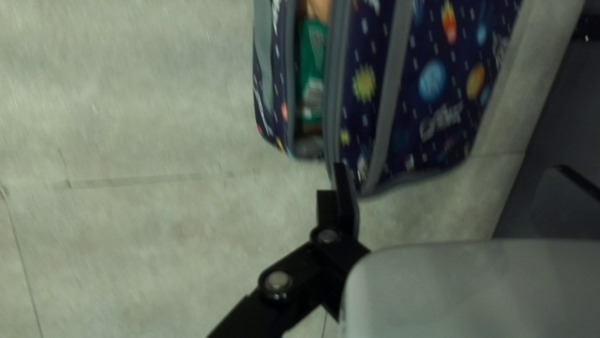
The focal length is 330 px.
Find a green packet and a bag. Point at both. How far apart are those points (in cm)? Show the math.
Green packet: at (313, 29), depth ≈ 21.2 cm
Bag: at (417, 49), depth ≈ 21.9 cm
Offset in the image plane ≈ 6.9 cm
Depth offset = 21.9 - 21.2 = 0.7 cm
Distance = sqrt(offset in the image plane^2 + depth offset^2) = sqrt(6.9^2 + 0.7^2) = 6.9 cm
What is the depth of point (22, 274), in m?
0.28
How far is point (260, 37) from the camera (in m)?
0.23
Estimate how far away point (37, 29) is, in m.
0.22
